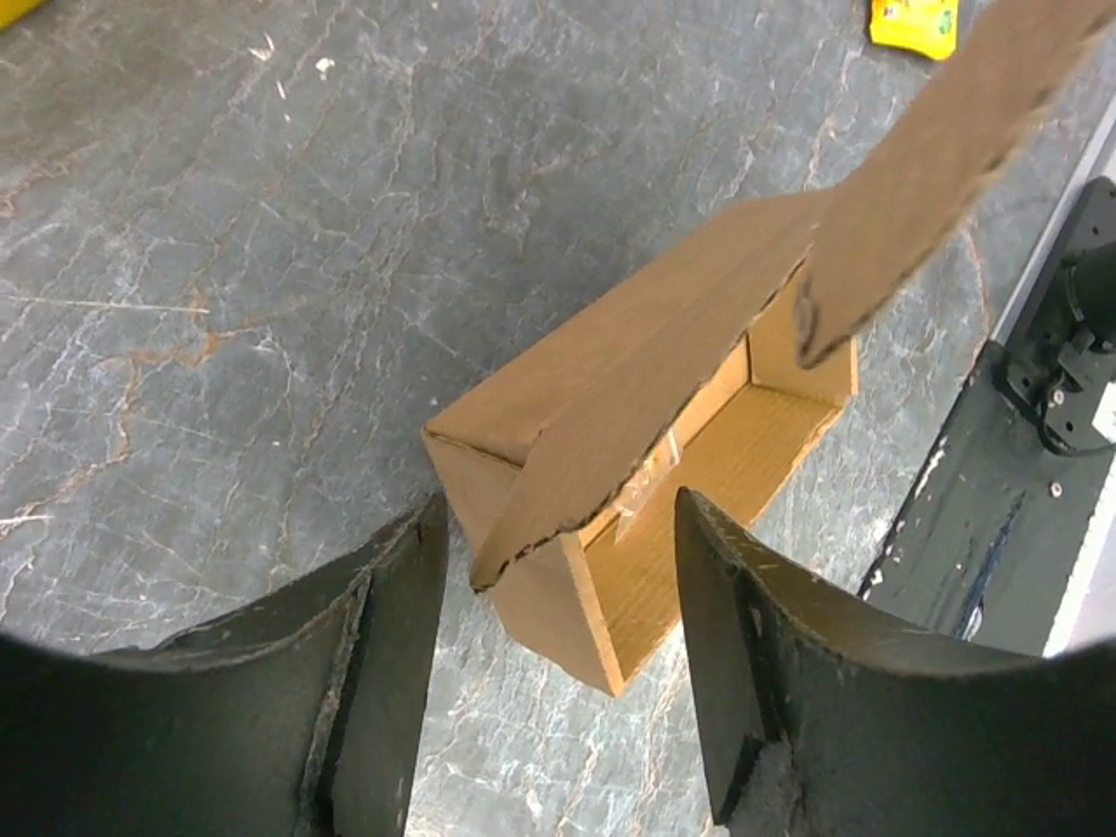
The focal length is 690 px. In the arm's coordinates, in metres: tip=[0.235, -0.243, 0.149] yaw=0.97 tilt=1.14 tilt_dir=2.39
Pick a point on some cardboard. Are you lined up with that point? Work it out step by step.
Cardboard: pixel (754, 382)
Where the gripper would land if lowered straight down: (503, 530)
Error right in the picture ≈ 0.141 m
Error up in the picture ≈ 0.081 m
Picture right, in the arm's axes = (cos(yaw), sin(yaw)) = (cos(0.97), sin(0.97)) = (0.565, 0.825)
Picture up, in the arm's axes = (-sin(yaw), cos(yaw)) = (-0.825, 0.565)
Move = error right * picture right + error up * picture up = 0.141 * (0.565, 0.825) + 0.081 * (-0.825, 0.565) = (0.013, 0.162) m
Goal = tip + move = (0.235, -0.243) + (0.013, 0.162) = (0.248, -0.081) m
Distance to move = sqrt(0.013^2 + 0.162^2) = 0.163 m
Lined up (within 0.02 m)? 0.163 >= 0.02, so no
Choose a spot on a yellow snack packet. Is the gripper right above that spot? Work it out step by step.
Yellow snack packet: pixel (909, 25)
Where the gripper would land if lowered straight down: (503, 530)
Error right in the picture ≈ 0.266 m
Error up in the picture ≈ 0.321 m
Picture right, in the arm's axes = (cos(yaw), sin(yaw)) = (cos(0.97), sin(0.97)) = (0.565, 0.825)
Picture up, in the arm's axes = (-sin(yaw), cos(yaw)) = (-0.825, 0.565)
Move = error right * picture right + error up * picture up = 0.266 * (0.565, 0.825) + 0.321 * (-0.825, 0.565) = (-0.115, 0.401) m
Goal = tip + move = (0.235, -0.243) + (-0.115, 0.401) = (0.120, 0.158) m
Distance to move = sqrt((-0.115)^2 + 0.401^2) = 0.417 m
Lined up (within 0.02 m)? 0.417 >= 0.02, so no
